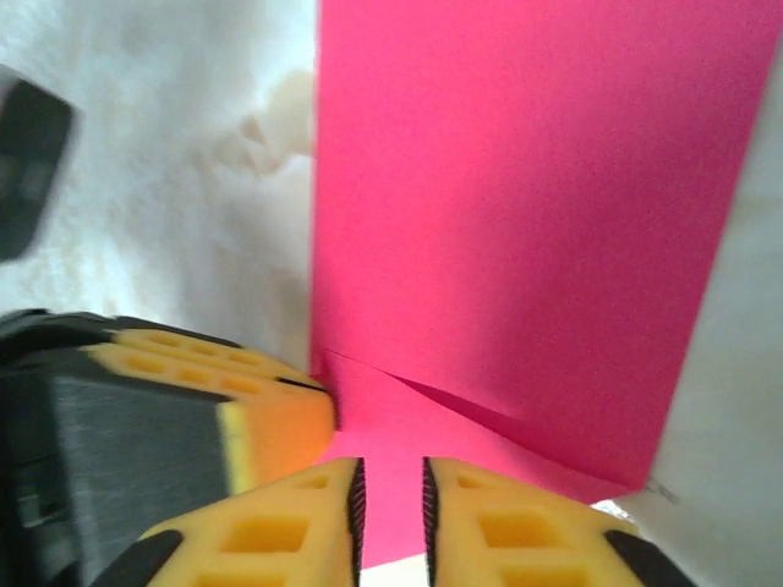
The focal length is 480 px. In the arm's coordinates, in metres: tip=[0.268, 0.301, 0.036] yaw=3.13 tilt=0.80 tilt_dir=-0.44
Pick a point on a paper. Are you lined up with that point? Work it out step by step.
Paper: pixel (529, 164)
Going straight down, the gripper lands at: (471, 437)
Gap right in the picture ~ 0.011 m
Gap up in the picture ~ 0.061 m
Picture right, in the arm's axes = (cos(yaw), sin(yaw)) = (cos(3.13), sin(3.13)) = (-1.000, 0.012)
Picture up, in the arm's axes = (-sin(yaw), cos(yaw)) = (-0.012, -1.000)
Move = gap right * picture right + gap up * picture up = 0.011 * (-1.000, 0.012) + 0.061 * (-0.012, -1.000) = (-0.012, -0.061) m
Goal = tip + move = (0.268, 0.301) + (-0.012, -0.061) = (0.256, 0.240) m
Distance to move = sqrt((-0.012)**2 + (-0.061)**2) = 0.062 m
Lined up (within 0.02 m)? 0.062 >= 0.02, so no
